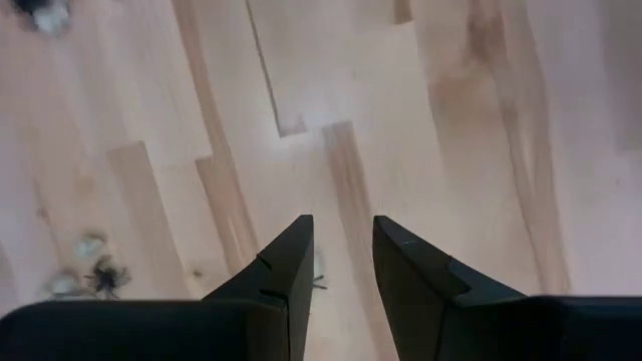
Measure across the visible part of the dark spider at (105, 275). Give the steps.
True size ≈ 2.1 cm
Edge pixels: (94, 267), (118, 286)
Size in pixels = sqrt((118 - 94)^2 + (286 - 267)^2) = 31 px
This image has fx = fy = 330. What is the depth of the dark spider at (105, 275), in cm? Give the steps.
Depth = focal length * true size / size in pixels = 330 * 2.1 / 31 = 22.4 cm
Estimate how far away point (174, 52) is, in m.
0.195
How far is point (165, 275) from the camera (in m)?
0.219
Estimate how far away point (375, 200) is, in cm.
19.1
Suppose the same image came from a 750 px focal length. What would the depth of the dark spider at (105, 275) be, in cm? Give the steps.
Depth = focal length * true size / size in pixels = 750 * 2.1 / 31 = 50.8 cm
